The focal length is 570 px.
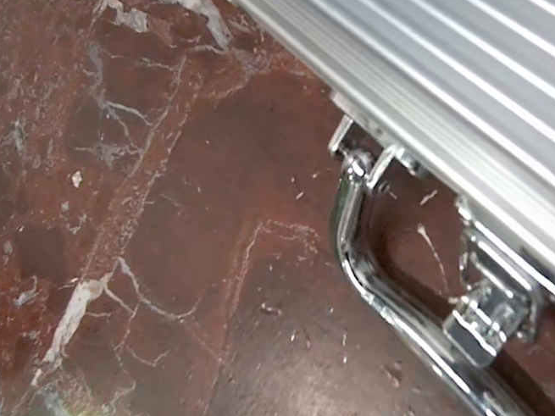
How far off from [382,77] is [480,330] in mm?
56

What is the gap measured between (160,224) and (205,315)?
0.127ft

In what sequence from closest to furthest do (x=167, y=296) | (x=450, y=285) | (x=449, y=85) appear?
(x=449, y=85) < (x=450, y=285) < (x=167, y=296)

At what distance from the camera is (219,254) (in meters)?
0.20

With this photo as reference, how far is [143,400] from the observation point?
0.21 metres

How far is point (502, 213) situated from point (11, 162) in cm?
24.9

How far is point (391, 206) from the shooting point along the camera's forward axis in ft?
0.54

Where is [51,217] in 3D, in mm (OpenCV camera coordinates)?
(-91, 4, 257)

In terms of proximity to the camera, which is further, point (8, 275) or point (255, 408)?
point (8, 275)

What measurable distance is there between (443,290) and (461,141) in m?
0.07

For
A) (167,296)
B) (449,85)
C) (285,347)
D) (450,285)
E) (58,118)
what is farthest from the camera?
(58,118)

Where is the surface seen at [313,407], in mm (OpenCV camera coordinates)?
(12, 55, 168)

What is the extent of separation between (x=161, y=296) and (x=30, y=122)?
0.12 meters

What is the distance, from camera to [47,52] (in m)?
0.28

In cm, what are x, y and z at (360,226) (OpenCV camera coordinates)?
(2.3, 0.5, 15.5)

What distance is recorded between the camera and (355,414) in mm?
160

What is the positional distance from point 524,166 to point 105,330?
0.592 feet

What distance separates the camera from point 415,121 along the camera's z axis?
0.318 ft

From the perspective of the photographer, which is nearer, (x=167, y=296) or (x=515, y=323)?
(x=515, y=323)

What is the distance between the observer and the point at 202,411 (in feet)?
0.63

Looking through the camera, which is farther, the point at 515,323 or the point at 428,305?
the point at 428,305

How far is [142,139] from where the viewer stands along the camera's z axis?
9.17 inches

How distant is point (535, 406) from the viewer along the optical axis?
133mm
